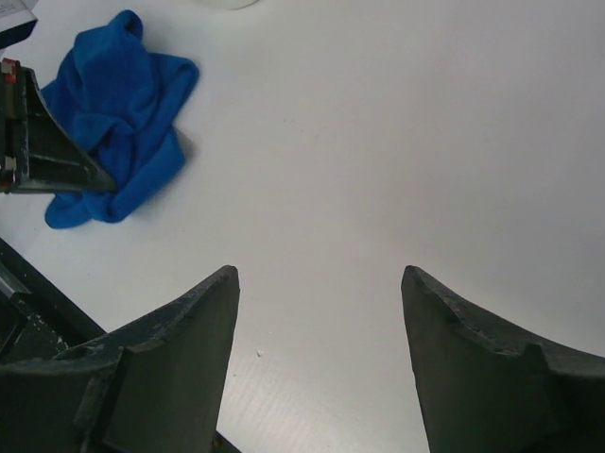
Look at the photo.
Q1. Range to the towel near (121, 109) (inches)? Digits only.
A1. 17.9

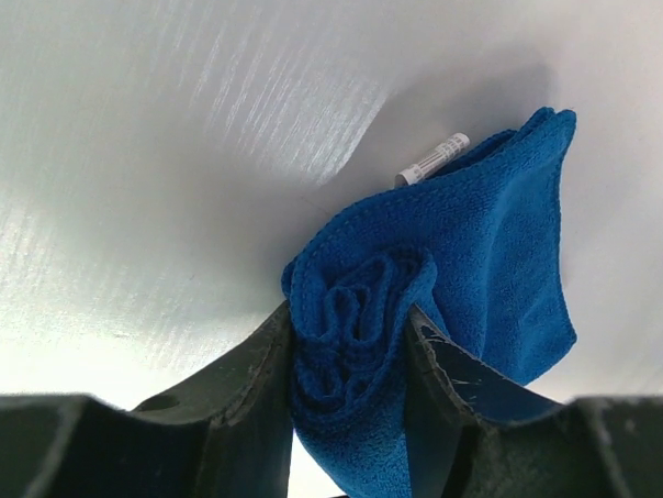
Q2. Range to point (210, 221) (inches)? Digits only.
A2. 4.9

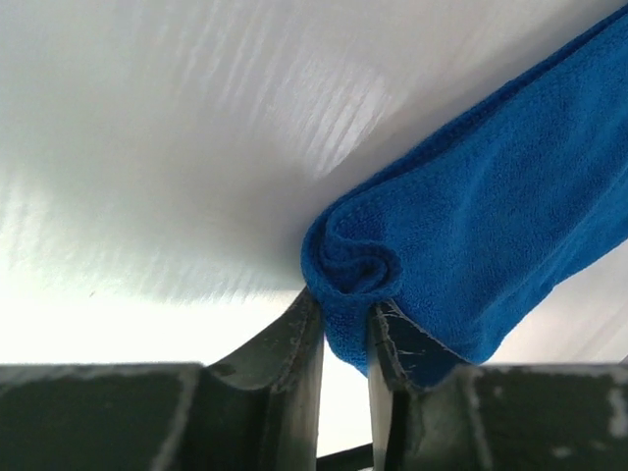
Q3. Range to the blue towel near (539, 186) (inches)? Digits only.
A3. 6.4

